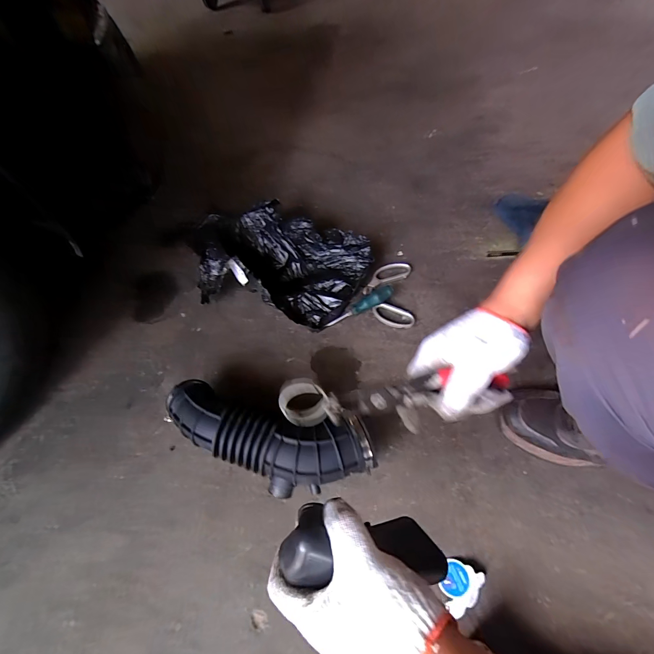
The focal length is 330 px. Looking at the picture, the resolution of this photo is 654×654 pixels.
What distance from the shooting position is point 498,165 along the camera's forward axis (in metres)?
1.00

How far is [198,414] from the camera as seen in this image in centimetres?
49.2

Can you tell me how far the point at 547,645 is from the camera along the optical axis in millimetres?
419

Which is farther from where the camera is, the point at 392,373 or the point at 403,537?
the point at 392,373

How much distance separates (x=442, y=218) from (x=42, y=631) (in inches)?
42.22

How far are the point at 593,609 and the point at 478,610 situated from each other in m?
0.15

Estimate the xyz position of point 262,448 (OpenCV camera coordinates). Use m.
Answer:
(-0.092, 0.173, 0.466)

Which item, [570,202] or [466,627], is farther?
[466,627]

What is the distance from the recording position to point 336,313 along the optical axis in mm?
684

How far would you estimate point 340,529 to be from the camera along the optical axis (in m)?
0.25

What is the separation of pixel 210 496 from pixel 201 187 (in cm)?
80.5

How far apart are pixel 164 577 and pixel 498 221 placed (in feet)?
3.22

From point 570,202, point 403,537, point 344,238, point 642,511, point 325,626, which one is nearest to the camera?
point 325,626

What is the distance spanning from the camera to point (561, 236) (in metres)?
0.35

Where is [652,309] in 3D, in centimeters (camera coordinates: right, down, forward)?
(16.5, -0.9, 16.7)

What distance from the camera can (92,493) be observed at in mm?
537

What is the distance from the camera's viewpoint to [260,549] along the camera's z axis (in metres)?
0.48

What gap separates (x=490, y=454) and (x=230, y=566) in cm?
43.1

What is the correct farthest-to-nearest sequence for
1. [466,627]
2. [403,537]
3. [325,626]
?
[466,627] → [403,537] → [325,626]

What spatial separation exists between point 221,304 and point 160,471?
34.7cm

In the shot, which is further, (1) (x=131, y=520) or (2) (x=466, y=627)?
(1) (x=131, y=520)

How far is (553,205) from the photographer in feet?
1.23

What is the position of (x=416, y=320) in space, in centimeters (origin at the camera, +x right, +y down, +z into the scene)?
(18.6, -1.4, 68.2)
